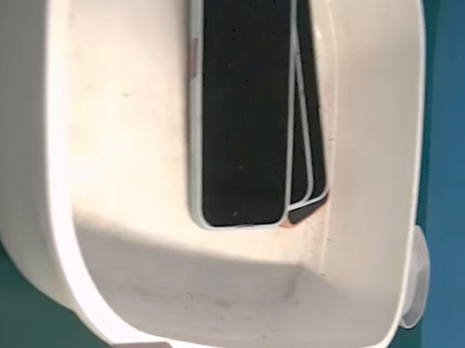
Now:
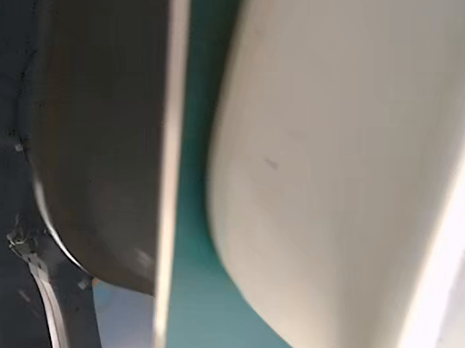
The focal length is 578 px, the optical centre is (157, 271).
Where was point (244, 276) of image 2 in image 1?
[26, 264]
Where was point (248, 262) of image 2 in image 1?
[19, 250]
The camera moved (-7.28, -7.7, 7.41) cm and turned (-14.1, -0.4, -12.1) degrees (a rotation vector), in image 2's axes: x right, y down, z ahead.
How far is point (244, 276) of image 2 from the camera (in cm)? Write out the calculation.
In image 1: (26, 264)
Lens distortion: small
Corrected for the turn = (26, 264) rotated by (14.1, 0.4, 12.1) degrees = (45, 91)
Parallax in x = 45 - 244 = -199 px
Pixels from centre = 45 - 157 = -112 px
Depth = (focal length * move right - pixels from centre * move ahead) / parallax = (578 * (-7.28) - (-112) * 7.41) / (-199) = (-4207.84 - (-829.92)) / (-199) = -3377.92 / (-199) = 17.0 cm
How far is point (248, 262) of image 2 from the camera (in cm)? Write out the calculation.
In image 1: (19, 250)
Lens distortion: small
Corrected for the turn = (19, 250) rotated by (14.1, 0.4, 12.1) degrees = (40, 74)
Parallax in x = 40 - 248 = -208 px
Pixels from centre = 40 - 157 = -117 px
Depth = (focal length * move right - pixels from centre * move ahead) / parallax = (578 * (-7.28) - (-117) * 7.41) / (-208) = (-4207.84 - (-866.97)) / (-208) = -3340.87 / (-208) = 16.1 cm
